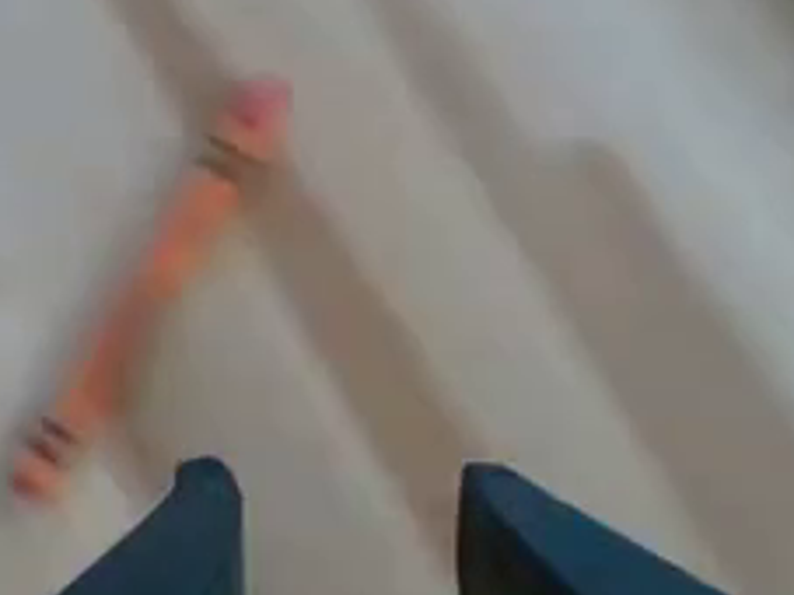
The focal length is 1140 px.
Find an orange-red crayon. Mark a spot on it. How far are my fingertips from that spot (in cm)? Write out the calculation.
Where the fingertips would meet: pixel (368, 513), depth ≈ 10.9 cm
Orange-red crayon: pixel (243, 145), depth ≈ 22.0 cm
Ahead = object depth - fingertip depth = 22.0 - 10.9 = 11.1 cm
Right of the fingertips ≈ -1.4 cm
Down from the fingertips ≈ -5.2 cm
Distance = √(ahead² + right² + down²) = √(11.1² + (-1.4)² + (-5.2)²) = 12.3 cm
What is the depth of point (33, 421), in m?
0.208
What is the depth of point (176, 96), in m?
0.223
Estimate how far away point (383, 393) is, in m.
0.212
